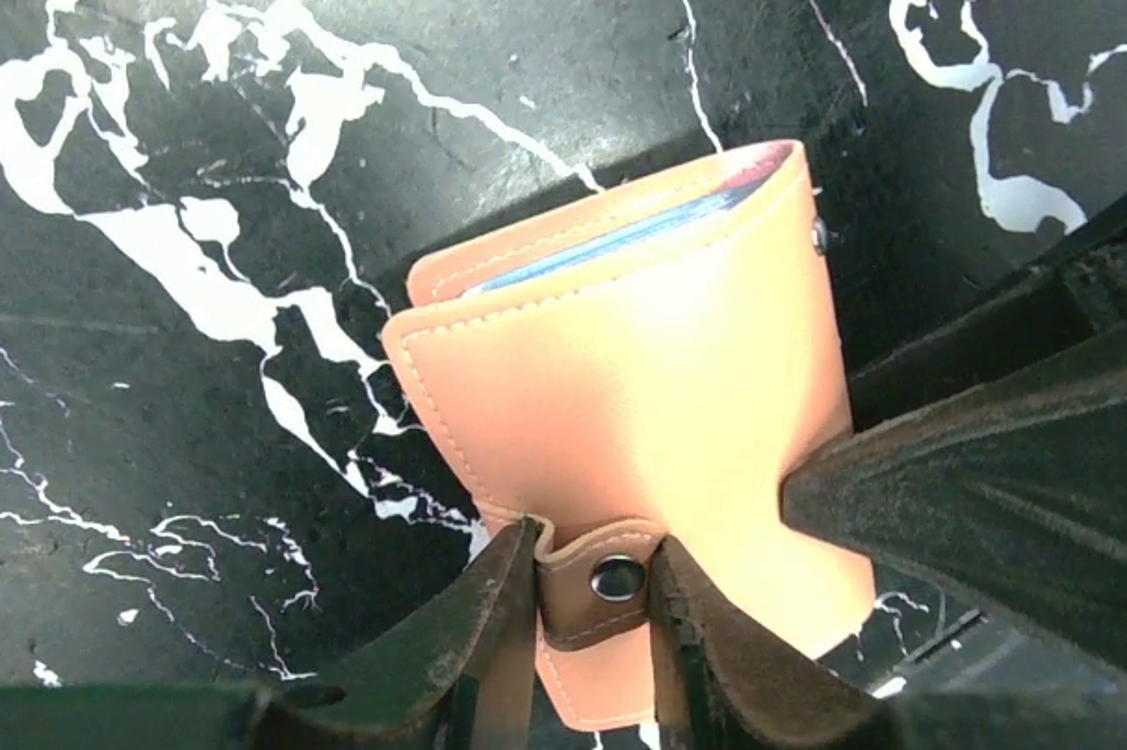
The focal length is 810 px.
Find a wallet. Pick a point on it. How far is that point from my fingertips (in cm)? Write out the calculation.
Where the fingertips would meet: at (590, 549), depth ≈ 14.9 cm
Wallet: at (615, 348), depth ≈ 13.0 cm
Ahead = object depth - fingertip depth = 13.0 - 14.9 = -1.9 cm
Right of the fingertips ≈ 0.4 cm
Down from the fingertips ≈ -3.5 cm
Distance = √(ahead² + right² + down²) = √((-1.9)² + 0.4² + (-3.5)²) = 4.0 cm
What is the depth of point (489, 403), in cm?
13.3
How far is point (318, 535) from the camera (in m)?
0.151
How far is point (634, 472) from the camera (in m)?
0.141
